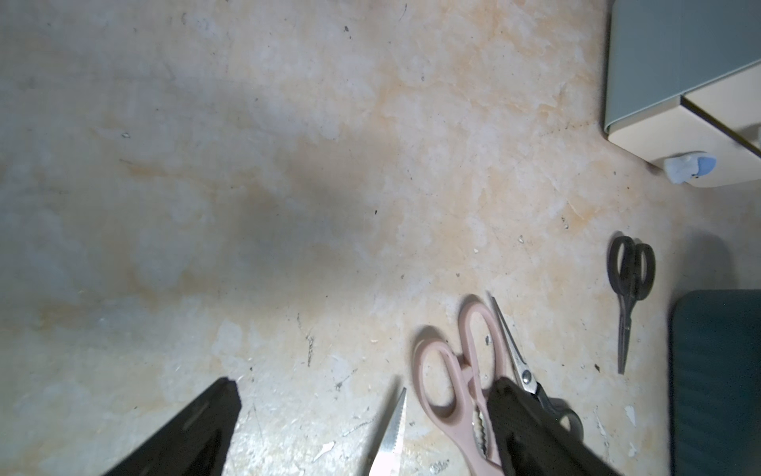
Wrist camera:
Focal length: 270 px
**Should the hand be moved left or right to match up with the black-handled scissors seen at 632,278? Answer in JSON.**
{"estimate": "right"}

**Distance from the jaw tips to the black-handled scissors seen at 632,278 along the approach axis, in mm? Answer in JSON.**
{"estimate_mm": 144}

